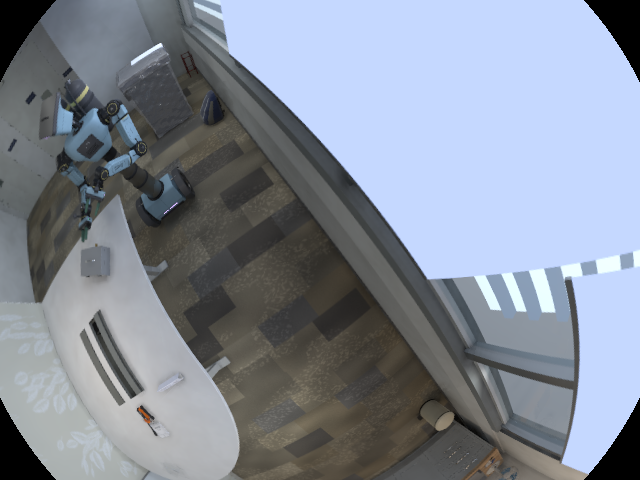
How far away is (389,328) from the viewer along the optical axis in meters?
1.873

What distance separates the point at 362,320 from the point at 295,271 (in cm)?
76.4

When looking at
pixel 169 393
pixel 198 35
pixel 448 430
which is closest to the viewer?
pixel 169 393

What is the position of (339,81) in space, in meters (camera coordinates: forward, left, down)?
(0.572, -0.064, -0.521)

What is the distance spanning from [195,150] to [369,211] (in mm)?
2051

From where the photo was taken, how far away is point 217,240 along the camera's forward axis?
6.014 ft

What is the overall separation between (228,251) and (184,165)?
3.691 feet

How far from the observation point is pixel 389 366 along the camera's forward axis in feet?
5.898

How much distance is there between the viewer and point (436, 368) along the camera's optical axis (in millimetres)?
1505

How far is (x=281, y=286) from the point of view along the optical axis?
1.832 meters

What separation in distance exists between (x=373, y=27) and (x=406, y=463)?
11.872ft

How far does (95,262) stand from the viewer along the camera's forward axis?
756 millimetres

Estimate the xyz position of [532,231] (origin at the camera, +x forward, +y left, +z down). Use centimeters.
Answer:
(32.5, -49.3, -2.0)

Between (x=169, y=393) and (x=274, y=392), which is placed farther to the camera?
(x=274, y=392)

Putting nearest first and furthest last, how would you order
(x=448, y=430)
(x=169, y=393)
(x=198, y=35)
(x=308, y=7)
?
1. (x=308, y=7)
2. (x=169, y=393)
3. (x=198, y=35)
4. (x=448, y=430)

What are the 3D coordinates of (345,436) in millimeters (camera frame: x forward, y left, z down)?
(1588, -269, 2074)

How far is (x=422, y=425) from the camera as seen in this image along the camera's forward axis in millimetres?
1679

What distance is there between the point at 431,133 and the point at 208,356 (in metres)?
2.223

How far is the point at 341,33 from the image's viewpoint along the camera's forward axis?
407 millimetres

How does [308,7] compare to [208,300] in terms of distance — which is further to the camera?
[208,300]

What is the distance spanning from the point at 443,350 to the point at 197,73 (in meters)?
4.329

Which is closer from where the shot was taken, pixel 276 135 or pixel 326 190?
pixel 326 190

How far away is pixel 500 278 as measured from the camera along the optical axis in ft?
14.074
